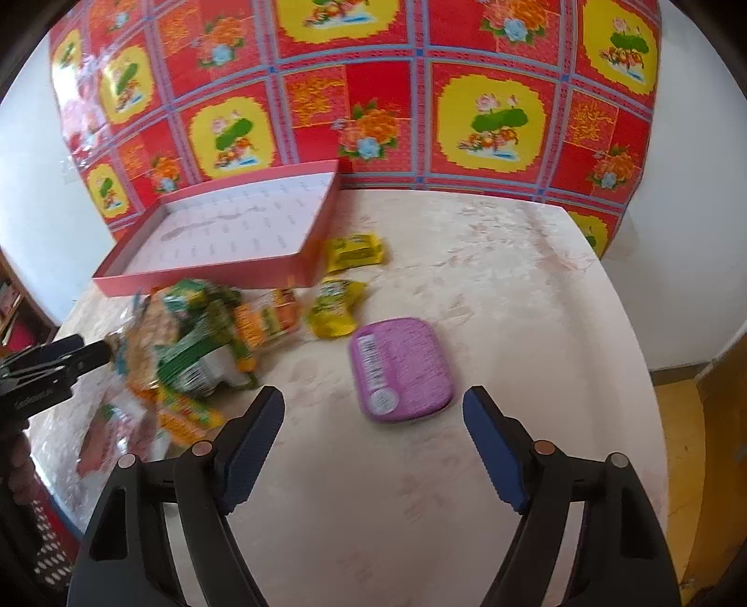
Is the width of the purple tin above 0.11 m? Reply YES or NO.
Answer:
NO
i need the depth for the shallow pink box
Report lengths in m.
Answer:
Close to 0.194 m.
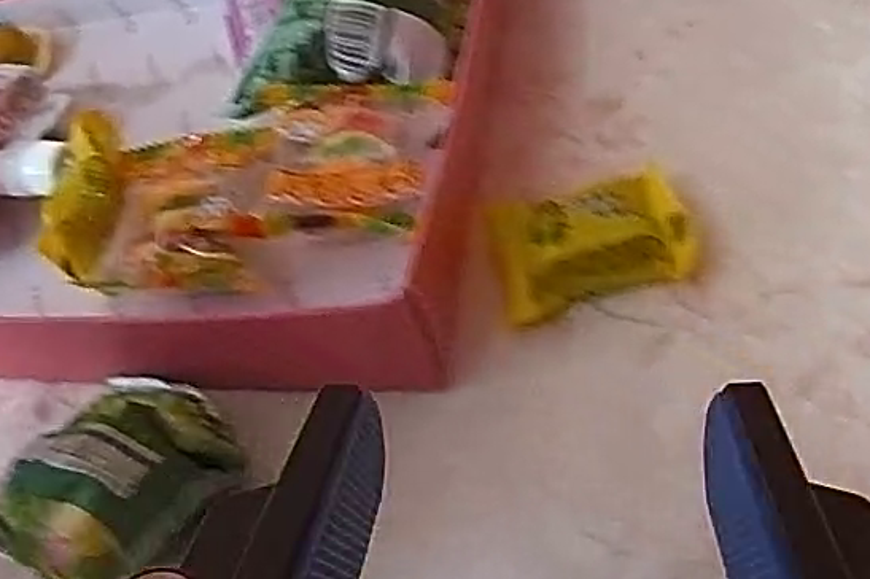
Is the width of the small yellow wrapped candy above 0.01 m? Reply YES or NO.
Answer:
YES
i need the depth for the small yellow wrapped candy
Report lengths in m.
Answer:
Close to 0.212 m.
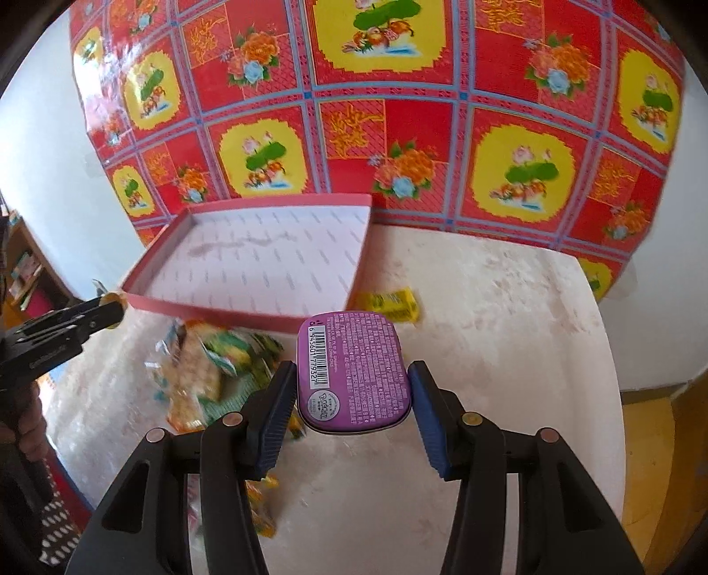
i need the depth for the purple tin
Report lengths in m.
Answer:
Close to 0.108 m.
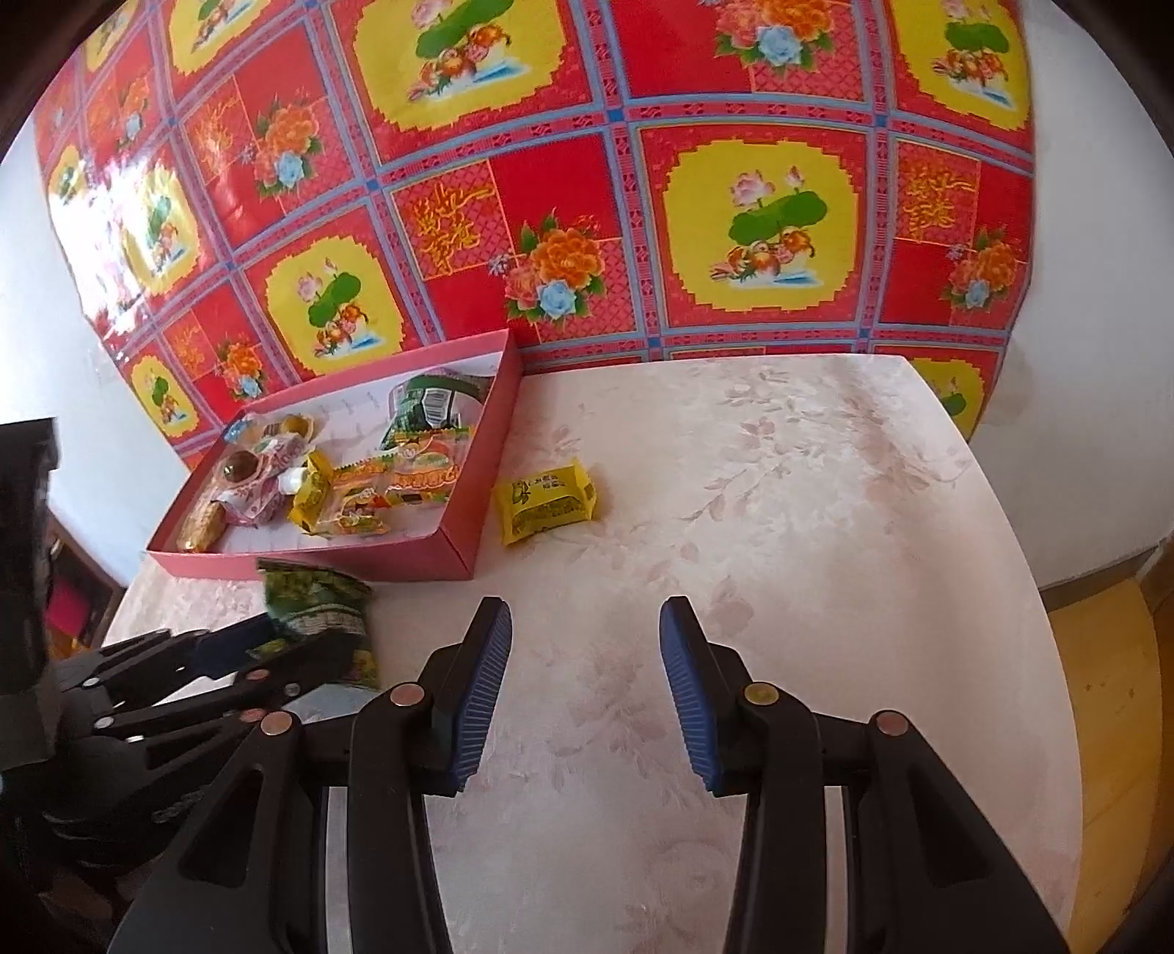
i need the depth for the yellow packet
Report lengths in m.
Answer:
Close to 0.189 m.
